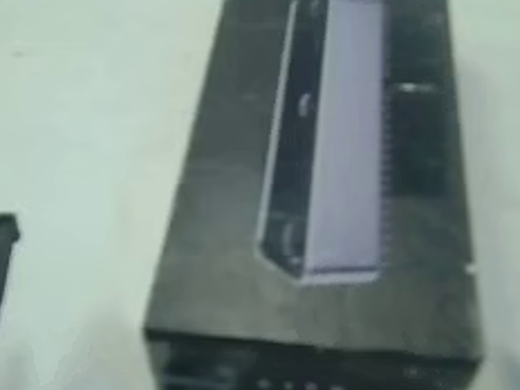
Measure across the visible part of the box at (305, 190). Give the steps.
Real size ≈ 5.0 cm
Endpoints: (179, 181), (465, 203)
Size in pixels = √((465 − 179)² + (203 − 181)²) = 287 px
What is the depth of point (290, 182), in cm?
11.7
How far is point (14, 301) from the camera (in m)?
0.134
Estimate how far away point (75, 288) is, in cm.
13.6
